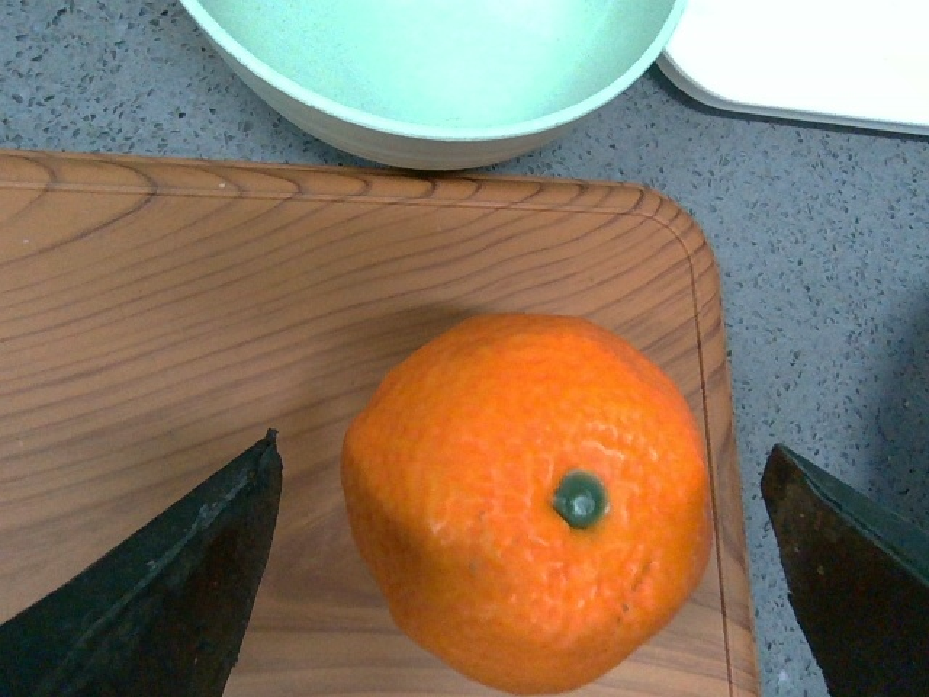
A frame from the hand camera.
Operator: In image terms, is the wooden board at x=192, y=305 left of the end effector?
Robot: Yes
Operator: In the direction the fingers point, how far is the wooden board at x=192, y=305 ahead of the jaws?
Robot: About 6.1 cm along the axis.
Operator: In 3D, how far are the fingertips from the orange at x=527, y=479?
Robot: Around 1.2 cm to the orange at x=527, y=479.
